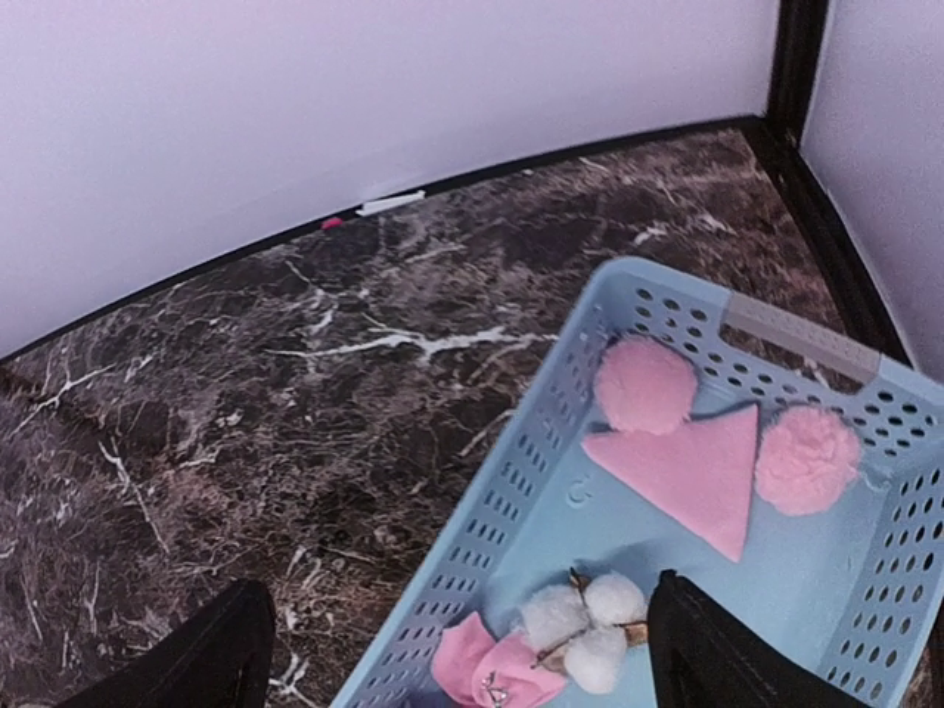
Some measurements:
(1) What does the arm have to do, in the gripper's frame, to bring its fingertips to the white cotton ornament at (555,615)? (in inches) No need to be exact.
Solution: 2 right, 5 down and 3 forward
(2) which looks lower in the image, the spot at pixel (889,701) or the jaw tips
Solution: the spot at pixel (889,701)
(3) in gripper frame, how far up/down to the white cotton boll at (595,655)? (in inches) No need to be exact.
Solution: 5 down
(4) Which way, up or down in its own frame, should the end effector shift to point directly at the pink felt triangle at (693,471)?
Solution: down
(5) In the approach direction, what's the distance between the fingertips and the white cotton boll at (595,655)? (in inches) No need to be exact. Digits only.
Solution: 2
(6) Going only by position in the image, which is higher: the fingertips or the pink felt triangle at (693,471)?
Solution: the pink felt triangle at (693,471)
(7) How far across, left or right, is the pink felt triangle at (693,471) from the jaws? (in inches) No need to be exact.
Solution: 5 right
